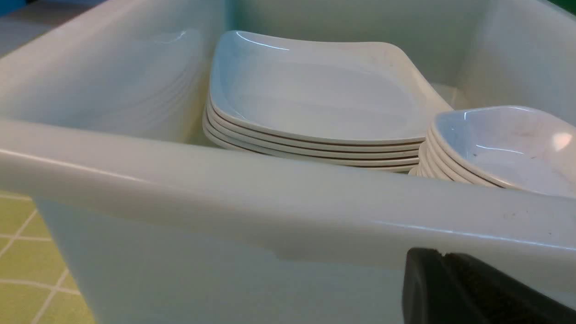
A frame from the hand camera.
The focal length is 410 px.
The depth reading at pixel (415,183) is 0.125 metres.
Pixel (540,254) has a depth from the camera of 0.109 metres.
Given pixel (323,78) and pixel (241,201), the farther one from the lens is pixel (323,78).
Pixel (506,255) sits 0.110 metres from the camera.
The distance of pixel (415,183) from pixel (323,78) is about 0.359 metres.
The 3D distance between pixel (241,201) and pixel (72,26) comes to 0.185 metres.
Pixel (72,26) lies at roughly 0.240 metres from the camera.
